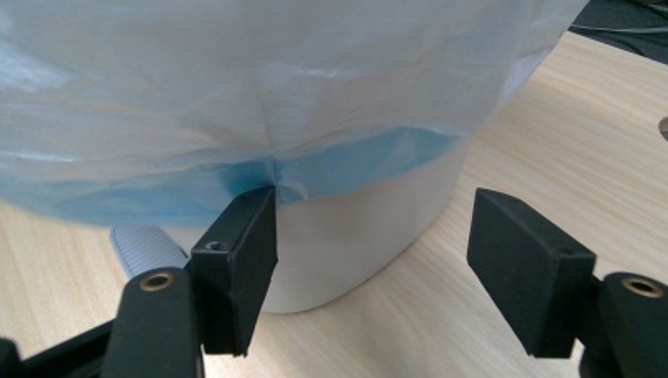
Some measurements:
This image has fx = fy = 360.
Q: What depth would a depth sensor at the camera report for the surface at column 308, row 138? Use inches. Answer in a sentence.
A: In camera coordinates, the surface at column 308, row 138 has a depth of 3.4 inches.
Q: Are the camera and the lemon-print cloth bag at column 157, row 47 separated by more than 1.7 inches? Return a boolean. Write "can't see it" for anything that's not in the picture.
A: can't see it
Q: Locate the hem with one point. Write "can't see it" for anything that's not in the picture.
A: column 320, row 168
Q: Depth estimate for the surface at column 372, row 224, please. Use inches. Answer in a sentence.
A: In camera coordinates, the surface at column 372, row 224 has a depth of 6.6 inches.
